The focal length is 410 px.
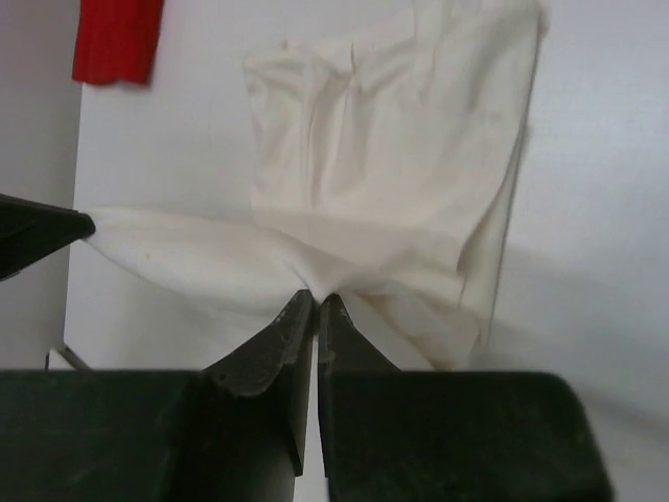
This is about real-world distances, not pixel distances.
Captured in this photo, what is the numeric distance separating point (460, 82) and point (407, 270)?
0.139 metres

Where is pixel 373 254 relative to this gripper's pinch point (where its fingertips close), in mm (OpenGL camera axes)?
(37, 19, -176)

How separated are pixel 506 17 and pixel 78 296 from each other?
0.733 metres

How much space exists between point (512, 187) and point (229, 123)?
308 mm

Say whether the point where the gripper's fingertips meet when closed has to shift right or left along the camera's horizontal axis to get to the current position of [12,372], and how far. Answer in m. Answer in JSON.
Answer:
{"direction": "left", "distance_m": 0.021}

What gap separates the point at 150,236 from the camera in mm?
244

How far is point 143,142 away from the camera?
0.558 meters

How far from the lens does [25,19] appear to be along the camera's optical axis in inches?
25.24

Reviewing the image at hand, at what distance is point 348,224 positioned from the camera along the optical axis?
1.132 feet

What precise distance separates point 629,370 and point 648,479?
60 mm

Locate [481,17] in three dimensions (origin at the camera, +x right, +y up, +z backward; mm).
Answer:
(101, 165, -278)

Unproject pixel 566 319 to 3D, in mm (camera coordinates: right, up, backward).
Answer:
(142, -38, -249)

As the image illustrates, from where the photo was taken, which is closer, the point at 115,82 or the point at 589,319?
the point at 589,319

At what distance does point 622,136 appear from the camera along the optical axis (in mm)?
231

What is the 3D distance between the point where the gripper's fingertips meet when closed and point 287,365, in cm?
6.7

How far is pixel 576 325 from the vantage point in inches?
9.69

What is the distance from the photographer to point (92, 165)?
2.158ft

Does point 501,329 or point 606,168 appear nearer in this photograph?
point 606,168

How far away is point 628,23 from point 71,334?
2.776 feet

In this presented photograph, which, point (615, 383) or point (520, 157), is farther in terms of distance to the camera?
point (520, 157)

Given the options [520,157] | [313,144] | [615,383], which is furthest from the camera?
[313,144]

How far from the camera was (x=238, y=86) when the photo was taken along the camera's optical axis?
434 millimetres

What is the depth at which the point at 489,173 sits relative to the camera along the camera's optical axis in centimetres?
27.4

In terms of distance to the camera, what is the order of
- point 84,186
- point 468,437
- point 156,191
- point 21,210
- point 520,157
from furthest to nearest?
point 84,186 > point 156,191 > point 21,210 > point 520,157 > point 468,437

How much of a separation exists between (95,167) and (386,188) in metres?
0.542

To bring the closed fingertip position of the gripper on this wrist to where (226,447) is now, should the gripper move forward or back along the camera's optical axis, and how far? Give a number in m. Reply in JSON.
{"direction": "back", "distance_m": 0.101}

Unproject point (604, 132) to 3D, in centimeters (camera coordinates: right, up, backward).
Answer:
(15.7, 7.3, -23.6)
